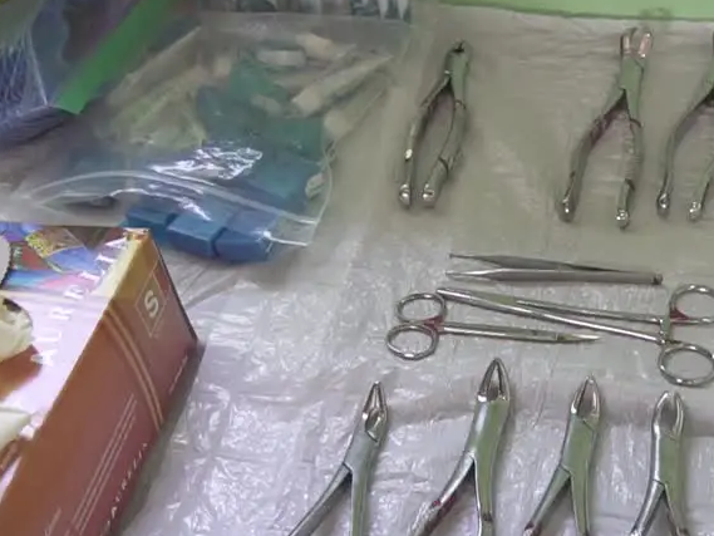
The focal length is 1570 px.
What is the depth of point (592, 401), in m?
0.833
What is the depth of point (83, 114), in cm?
95.0
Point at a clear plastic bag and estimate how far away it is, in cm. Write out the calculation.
Pixel: (226, 134)
Opposite edges: (40, 201), (407, 38)
Size in the image = √((407 − 40)² + (201 − 38)²) = 402 px
Physical size ≈ 24.0 cm
Depth = focal length × physical size ÷ size in the image = 1570 × 24.0 ÷ 402 = 93.7 cm
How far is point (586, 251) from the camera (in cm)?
92.2
